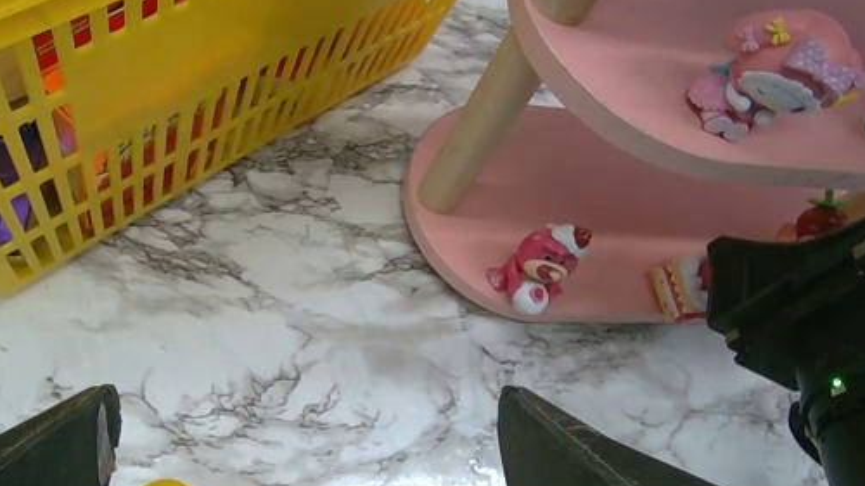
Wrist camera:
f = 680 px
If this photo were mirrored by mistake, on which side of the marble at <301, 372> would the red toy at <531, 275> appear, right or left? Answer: left
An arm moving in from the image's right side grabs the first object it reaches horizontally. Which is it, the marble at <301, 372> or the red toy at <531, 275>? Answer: the red toy
